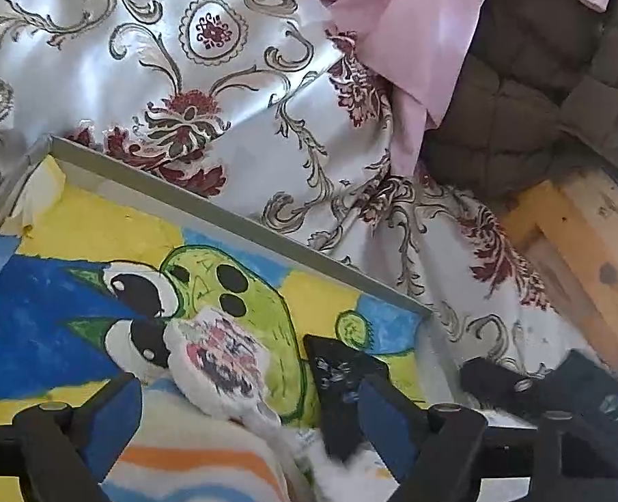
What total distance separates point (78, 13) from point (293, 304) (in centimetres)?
27.4

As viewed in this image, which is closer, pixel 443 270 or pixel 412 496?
pixel 412 496

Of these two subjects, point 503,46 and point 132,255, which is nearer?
point 132,255

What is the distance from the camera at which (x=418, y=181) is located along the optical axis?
2.089ft

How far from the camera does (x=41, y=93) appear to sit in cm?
29.1

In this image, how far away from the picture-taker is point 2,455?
3.03 inches

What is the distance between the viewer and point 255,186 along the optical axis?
1.369ft

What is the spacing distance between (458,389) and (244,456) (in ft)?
0.794

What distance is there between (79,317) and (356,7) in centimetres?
58.4

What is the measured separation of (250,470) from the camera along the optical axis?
0.185 meters

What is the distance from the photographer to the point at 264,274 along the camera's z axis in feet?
1.224

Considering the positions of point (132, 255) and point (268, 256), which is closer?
point (132, 255)

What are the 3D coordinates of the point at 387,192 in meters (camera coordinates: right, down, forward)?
(0.088, -0.065, 0.565)

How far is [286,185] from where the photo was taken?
1.433ft

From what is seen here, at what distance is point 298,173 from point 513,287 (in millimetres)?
237

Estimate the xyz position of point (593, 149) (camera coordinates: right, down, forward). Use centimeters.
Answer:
(33.9, -12.0, 53.0)

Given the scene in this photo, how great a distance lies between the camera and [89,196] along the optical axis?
12.06 inches

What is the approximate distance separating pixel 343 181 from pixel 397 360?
17.7cm

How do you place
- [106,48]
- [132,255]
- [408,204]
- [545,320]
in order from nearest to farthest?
[132,255] → [106,48] → [545,320] → [408,204]

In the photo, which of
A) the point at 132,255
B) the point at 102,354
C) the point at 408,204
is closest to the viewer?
the point at 102,354

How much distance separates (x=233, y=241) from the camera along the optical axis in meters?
0.369

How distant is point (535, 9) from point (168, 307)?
24.09 inches

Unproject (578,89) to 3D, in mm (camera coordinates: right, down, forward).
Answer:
(346, -203, 561)
